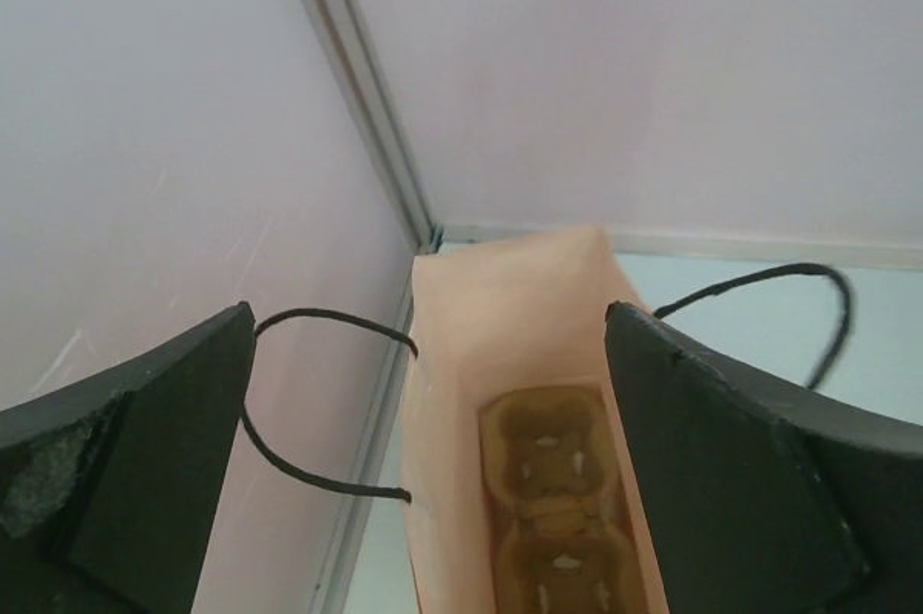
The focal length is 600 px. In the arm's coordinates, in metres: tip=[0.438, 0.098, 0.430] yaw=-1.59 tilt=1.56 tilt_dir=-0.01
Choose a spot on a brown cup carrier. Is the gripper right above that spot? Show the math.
Brown cup carrier: pixel (561, 506)
Spot straight below the gripper: (555, 590)
Error right in the image ≈ 0.012 m
Error up in the image ≈ 0.056 m
Image right, in the arm's axes = (cos(yaw), sin(yaw)) = (cos(-1.59), sin(-1.59)) = (-0.019, -1.000)
Image up, in the arm's axes = (-sin(yaw), cos(yaw)) = (1.000, -0.019)
Move = error right × image right + error up × image up = 0.012 × (-0.019, -1.000) + 0.056 × (1.000, -0.019) = (0.056, -0.013) m
Target = tip + move = (0.438, 0.098) + (0.056, -0.013) = (0.494, 0.085) m
Length of the move = √(0.056² + (-0.013)²) = 0.057 m
Lined up (within 0.02 m)? 0.057 ≥ 0.02, so no
